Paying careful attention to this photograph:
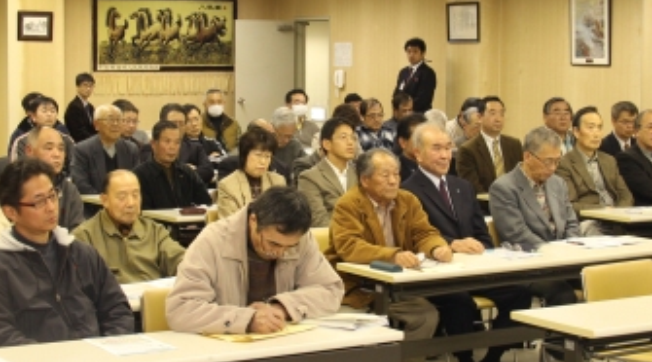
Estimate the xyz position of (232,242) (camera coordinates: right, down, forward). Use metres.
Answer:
(-0.35, 0.23, 4.95)

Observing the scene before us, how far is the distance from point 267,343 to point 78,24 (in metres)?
13.5

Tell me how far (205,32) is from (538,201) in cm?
1139

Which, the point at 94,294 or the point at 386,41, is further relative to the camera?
the point at 386,41

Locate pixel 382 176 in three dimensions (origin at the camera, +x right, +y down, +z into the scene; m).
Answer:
(0.28, -0.02, 6.61)

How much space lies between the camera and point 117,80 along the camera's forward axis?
1775 centimetres

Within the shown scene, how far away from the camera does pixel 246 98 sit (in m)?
18.1

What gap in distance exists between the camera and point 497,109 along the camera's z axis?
416 inches

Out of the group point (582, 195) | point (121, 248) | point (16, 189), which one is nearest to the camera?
point (16, 189)

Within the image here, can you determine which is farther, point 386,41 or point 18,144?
point 386,41

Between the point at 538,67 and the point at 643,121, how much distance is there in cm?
501

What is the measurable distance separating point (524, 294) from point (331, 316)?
236 centimetres

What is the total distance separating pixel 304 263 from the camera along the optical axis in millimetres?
5115

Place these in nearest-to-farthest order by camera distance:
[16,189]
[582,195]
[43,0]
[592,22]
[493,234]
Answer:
[16,189] < [493,234] < [582,195] < [592,22] < [43,0]

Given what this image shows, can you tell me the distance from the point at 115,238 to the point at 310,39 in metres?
12.4

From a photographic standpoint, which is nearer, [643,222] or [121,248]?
[121,248]

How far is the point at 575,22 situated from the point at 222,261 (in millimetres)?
9803

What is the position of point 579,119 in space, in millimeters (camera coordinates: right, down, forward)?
(1751, -424, 9115)

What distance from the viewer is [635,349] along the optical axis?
5.31m

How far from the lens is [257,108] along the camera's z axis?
18291mm

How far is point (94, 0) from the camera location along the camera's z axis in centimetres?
1750

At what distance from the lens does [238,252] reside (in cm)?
496

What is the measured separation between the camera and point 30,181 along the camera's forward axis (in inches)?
184
